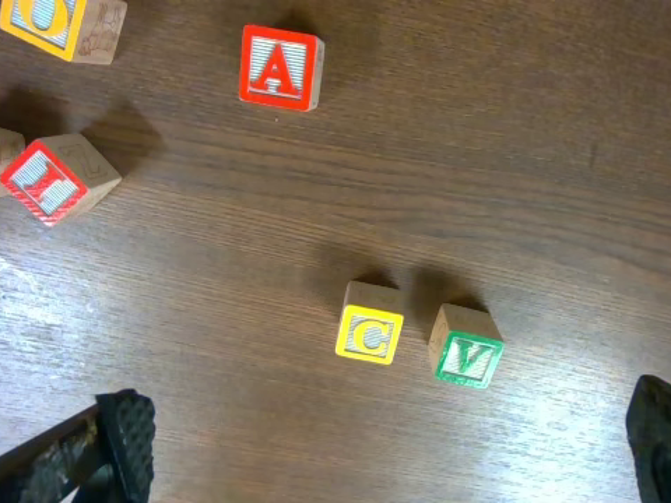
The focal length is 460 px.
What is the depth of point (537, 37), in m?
0.209
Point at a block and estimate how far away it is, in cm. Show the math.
Location: (281, 67)
Opposite edges: (240, 63), (320, 74)
Size in the image = √((320 − 240)² + (74 − 63)²) = 81 px
True size ≈ 3.3 cm
Depth = focal length × true size / size in the image = 460 × 3.3 / 81 = 18.7 cm
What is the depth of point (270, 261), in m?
0.248
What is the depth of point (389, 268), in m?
0.249
